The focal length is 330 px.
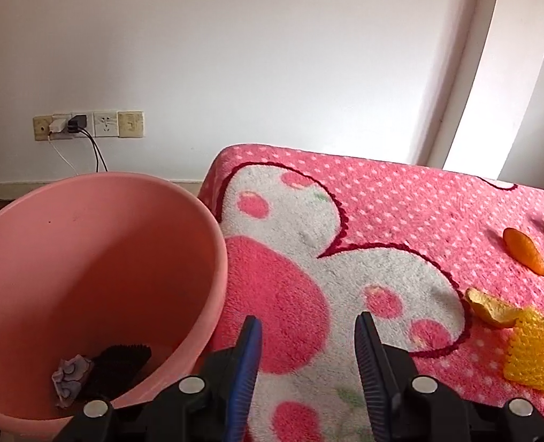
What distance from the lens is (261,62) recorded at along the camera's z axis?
0.876m

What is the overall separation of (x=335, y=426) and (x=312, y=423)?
0.040 feet

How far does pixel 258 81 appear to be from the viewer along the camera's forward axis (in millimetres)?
909

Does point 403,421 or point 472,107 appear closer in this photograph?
point 403,421

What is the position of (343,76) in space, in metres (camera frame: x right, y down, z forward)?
(0.205, -0.438, 0.912)

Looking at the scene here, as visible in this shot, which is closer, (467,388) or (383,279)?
(467,388)

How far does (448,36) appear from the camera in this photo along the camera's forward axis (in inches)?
32.12

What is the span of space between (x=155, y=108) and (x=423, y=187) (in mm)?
840

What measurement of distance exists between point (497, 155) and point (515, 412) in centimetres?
120.4

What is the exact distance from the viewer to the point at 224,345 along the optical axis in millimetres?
173

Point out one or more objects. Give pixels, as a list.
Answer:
- plugged cable (77,124)
- pink bucket (13,272)

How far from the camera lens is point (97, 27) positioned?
2.443 ft

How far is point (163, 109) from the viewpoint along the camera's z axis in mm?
935

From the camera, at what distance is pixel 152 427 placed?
0.061 meters

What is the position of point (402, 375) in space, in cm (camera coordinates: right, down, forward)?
(3.6, 4.3, 7.9)

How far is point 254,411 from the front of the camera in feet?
0.466

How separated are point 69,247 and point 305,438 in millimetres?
263

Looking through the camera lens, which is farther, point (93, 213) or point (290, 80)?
point (290, 80)
